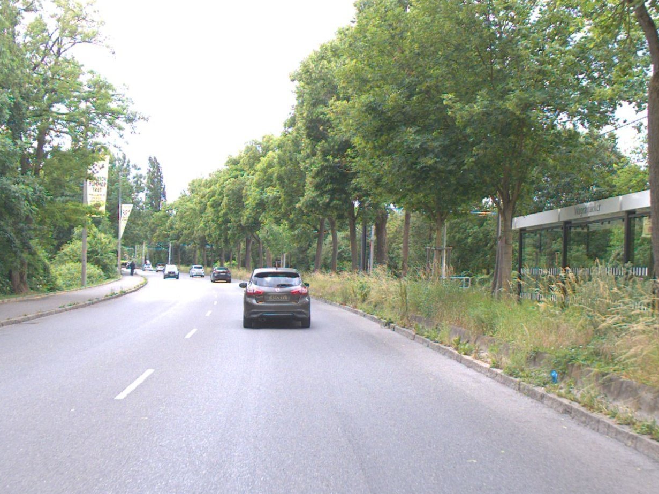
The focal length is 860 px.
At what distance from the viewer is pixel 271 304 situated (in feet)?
70.5

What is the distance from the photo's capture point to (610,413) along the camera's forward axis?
8.60 meters

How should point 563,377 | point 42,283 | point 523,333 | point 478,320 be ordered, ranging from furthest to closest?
point 42,283
point 478,320
point 523,333
point 563,377

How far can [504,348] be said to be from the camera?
13134 millimetres

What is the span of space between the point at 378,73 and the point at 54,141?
27121 millimetres

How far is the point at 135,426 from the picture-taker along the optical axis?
8326 millimetres

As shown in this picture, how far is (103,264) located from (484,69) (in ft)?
203

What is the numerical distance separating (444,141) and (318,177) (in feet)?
67.2

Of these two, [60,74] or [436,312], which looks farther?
[60,74]

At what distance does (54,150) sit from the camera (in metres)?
40.4

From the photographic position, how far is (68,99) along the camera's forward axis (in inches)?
1437

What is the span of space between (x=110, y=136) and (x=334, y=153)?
1003 cm

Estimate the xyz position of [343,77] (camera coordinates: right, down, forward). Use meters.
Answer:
(0.32, -3.68, 19.76)

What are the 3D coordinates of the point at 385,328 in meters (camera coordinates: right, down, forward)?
(1.44, 2.00, 22.29)

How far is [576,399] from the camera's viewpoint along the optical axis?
930cm

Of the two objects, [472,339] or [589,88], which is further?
[589,88]

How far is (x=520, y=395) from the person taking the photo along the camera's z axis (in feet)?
35.2

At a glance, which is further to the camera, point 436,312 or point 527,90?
point 436,312

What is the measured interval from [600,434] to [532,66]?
31.3 ft

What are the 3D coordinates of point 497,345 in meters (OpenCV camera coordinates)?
(2.70, 1.51, 13.86)

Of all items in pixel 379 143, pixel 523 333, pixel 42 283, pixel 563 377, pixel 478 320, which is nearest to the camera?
pixel 563 377

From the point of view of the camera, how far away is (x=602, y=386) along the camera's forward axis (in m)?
9.12

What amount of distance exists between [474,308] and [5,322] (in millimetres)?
12721
